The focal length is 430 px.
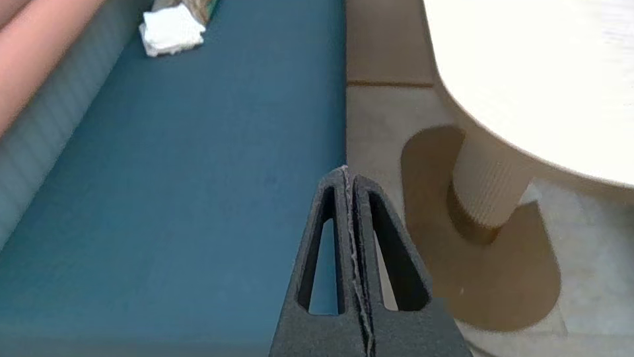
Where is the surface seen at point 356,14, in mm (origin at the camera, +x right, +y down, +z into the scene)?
(130, -542, 1463)

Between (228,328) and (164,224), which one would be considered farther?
(164,224)

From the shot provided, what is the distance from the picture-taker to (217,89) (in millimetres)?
901

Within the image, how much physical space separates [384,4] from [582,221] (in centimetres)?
89.0

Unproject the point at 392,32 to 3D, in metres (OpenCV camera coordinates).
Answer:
(0.255, -0.494, 1.489)

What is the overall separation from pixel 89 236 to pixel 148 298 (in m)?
0.160

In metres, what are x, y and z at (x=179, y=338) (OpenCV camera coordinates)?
(-0.184, 0.214, 0.560)

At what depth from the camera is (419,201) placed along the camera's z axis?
1234 millimetres

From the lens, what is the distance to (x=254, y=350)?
0.565 meters

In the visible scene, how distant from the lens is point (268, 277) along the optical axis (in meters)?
0.605

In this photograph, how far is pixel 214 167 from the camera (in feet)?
2.458

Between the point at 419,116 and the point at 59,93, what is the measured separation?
3.568 ft

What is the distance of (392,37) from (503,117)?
1209 mm

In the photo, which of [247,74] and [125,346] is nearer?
[125,346]

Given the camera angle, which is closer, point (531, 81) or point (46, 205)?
point (531, 81)

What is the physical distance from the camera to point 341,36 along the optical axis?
1.072 meters

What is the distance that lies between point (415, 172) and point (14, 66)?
3.344 feet

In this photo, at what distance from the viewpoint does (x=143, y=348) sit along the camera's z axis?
0.574 meters

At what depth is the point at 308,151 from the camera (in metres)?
0.778

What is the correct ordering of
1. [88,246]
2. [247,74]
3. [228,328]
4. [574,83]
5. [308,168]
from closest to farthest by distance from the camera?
1. [574,83]
2. [228,328]
3. [88,246]
4. [308,168]
5. [247,74]

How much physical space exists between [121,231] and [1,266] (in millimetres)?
181

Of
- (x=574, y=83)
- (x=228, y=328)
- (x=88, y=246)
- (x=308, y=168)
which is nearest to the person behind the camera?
(x=574, y=83)

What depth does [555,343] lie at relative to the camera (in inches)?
38.99
